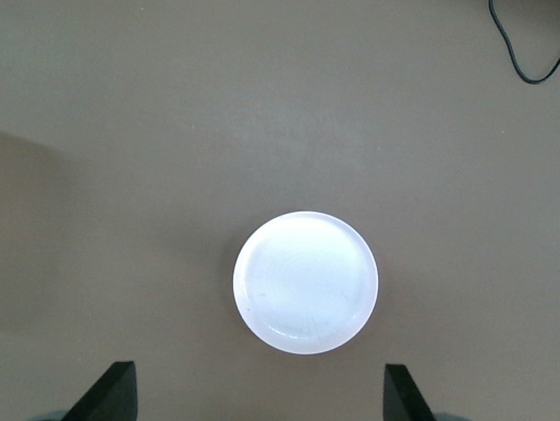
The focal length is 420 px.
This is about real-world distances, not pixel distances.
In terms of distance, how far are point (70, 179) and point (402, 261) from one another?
450mm

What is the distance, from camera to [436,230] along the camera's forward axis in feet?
1.784

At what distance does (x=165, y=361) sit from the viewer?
0.569m

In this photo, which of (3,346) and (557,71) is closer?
(557,71)

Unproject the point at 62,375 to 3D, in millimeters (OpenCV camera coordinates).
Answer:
(-297, 226, 576)

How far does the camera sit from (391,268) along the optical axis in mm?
549

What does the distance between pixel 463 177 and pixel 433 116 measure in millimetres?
88

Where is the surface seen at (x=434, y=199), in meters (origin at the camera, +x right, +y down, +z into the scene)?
(0.200, -0.015, 0.542)

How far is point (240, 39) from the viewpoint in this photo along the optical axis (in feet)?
1.781

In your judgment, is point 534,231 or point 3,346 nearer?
point 534,231

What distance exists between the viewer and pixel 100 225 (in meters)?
0.563

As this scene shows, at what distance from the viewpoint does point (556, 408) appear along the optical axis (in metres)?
0.548

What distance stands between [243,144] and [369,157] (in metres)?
0.164

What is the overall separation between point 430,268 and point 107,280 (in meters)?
0.430

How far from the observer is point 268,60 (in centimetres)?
54.3

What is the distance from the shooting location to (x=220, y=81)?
547 millimetres

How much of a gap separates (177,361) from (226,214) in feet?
0.693

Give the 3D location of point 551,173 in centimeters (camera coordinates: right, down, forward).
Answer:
(35.2, -4.7, 53.3)

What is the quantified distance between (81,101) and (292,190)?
0.977 feet

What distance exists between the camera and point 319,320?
553 mm
